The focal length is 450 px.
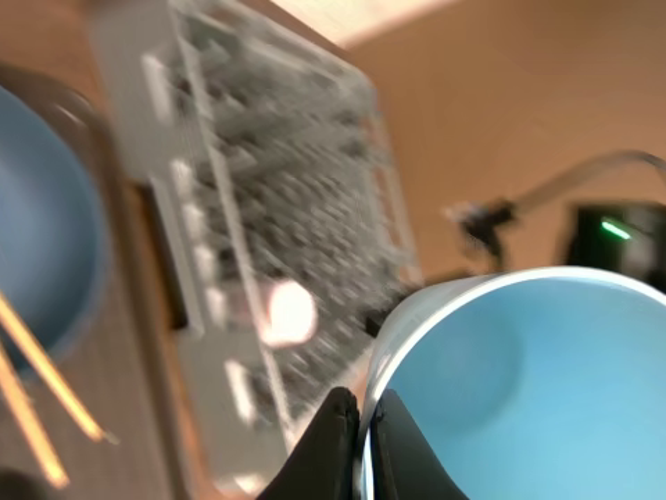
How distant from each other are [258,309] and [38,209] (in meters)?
0.187

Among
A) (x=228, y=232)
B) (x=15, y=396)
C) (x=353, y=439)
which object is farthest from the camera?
(x=228, y=232)

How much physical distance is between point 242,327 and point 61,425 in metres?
0.149

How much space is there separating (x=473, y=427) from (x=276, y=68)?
572 millimetres

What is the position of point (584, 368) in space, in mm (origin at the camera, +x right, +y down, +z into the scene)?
(72, 34, 123)

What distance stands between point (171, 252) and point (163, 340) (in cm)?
8.3

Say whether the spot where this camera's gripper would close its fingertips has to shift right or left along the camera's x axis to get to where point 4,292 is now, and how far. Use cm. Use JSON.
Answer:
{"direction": "left", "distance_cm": 22.9}

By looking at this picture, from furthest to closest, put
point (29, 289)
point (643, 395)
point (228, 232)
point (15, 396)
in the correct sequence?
1. point (228, 232)
2. point (29, 289)
3. point (15, 396)
4. point (643, 395)

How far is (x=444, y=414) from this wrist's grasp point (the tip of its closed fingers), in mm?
68

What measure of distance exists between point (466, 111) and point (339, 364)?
21.88 inches

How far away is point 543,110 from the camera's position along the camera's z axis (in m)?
0.821

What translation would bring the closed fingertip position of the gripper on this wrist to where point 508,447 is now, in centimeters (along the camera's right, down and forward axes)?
(5.0, 2.7, 4.1)

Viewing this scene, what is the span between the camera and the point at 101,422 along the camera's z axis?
0.362 metres

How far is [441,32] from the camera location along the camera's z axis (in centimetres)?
88.1

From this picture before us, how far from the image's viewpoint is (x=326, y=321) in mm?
667

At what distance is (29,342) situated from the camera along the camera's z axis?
28.1cm

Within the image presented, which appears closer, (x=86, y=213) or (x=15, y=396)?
(x=15, y=396)

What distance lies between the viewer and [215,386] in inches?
16.80

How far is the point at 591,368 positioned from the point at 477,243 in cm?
24.1

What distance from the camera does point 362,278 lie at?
2.589ft

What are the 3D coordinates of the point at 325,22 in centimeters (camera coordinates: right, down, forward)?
(-1.4, -43.6, 86.6)

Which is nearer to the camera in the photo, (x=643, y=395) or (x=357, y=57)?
(x=643, y=395)

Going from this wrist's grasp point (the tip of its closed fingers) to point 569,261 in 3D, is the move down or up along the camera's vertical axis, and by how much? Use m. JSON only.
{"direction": "up", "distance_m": 0.025}

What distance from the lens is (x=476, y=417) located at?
147 millimetres

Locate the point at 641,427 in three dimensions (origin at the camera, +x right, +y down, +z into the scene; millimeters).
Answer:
(79, 46, 110)

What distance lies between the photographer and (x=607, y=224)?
0.965 feet

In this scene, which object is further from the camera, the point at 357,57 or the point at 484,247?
the point at 357,57
